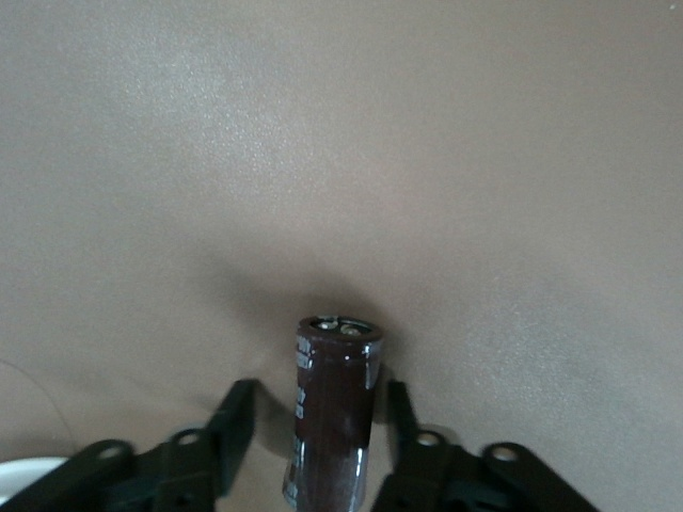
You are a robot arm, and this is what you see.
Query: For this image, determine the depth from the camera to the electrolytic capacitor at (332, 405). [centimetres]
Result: I'd estimate 13 centimetres.
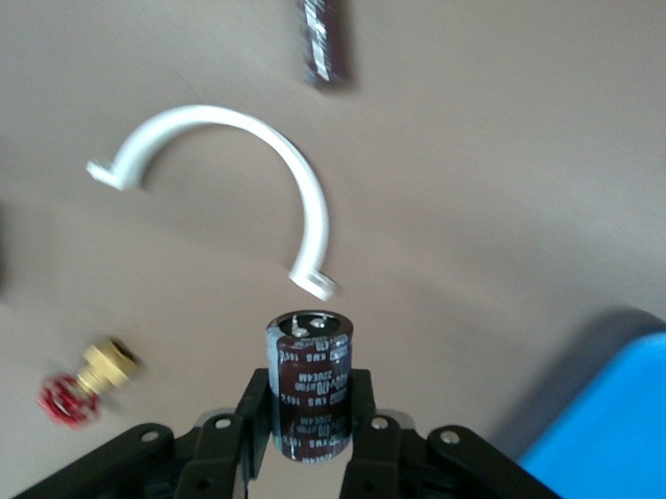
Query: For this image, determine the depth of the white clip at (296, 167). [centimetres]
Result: I'd estimate 28 centimetres.
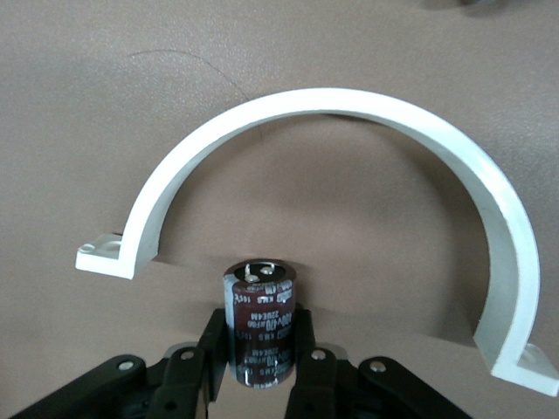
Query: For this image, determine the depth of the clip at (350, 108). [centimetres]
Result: I'd estimate 11 centimetres.
